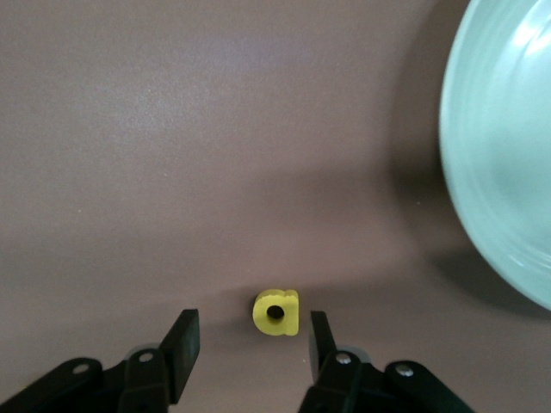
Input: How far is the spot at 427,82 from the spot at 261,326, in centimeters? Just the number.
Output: 15.1
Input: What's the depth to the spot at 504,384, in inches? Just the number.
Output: 7.3
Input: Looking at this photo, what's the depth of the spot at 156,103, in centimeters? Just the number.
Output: 17.0
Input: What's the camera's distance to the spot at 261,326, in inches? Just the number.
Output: 7.2
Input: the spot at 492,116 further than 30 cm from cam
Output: nope
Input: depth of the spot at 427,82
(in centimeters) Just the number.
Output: 15.8
